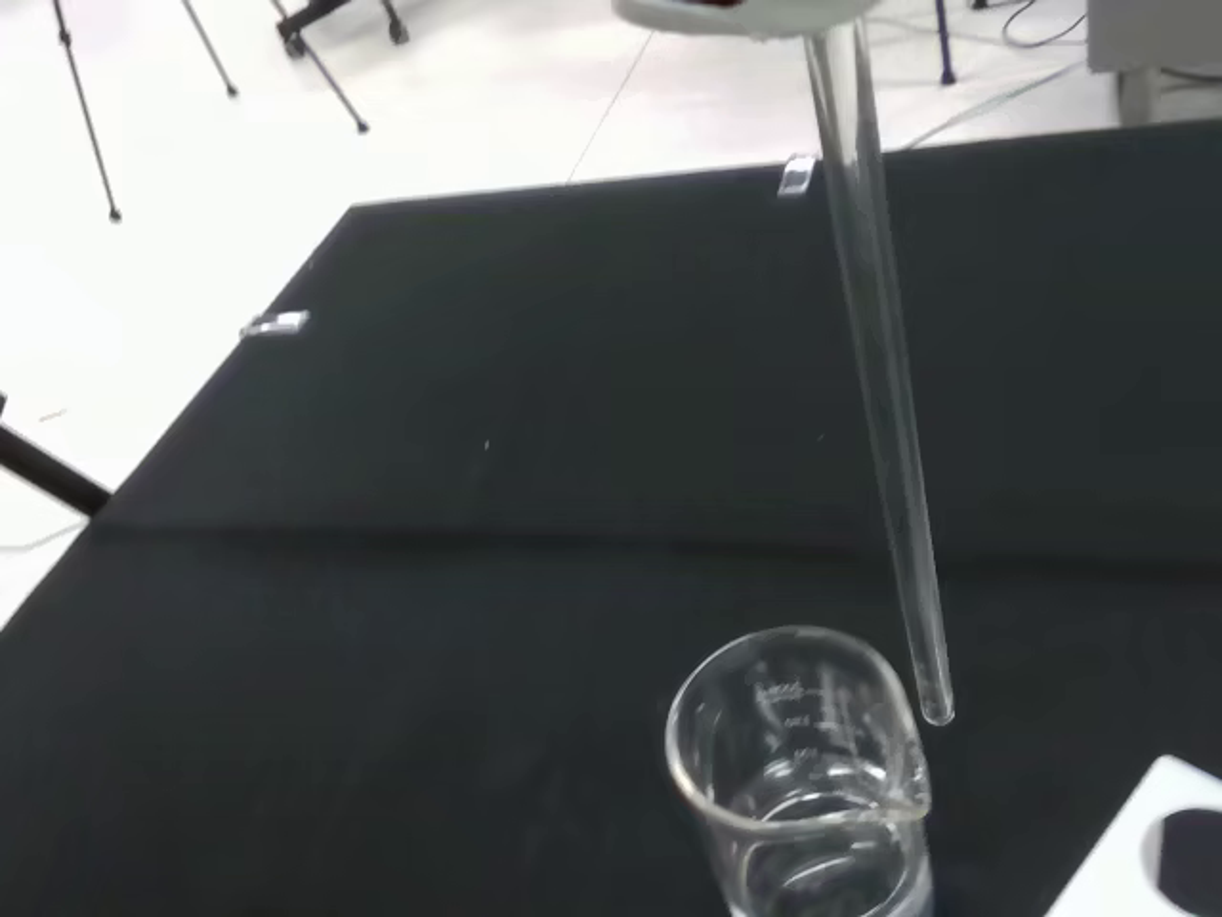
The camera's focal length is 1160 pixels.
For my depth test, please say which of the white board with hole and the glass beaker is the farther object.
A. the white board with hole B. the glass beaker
B
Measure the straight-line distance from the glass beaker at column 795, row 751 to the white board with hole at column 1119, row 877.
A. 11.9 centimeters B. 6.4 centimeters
A
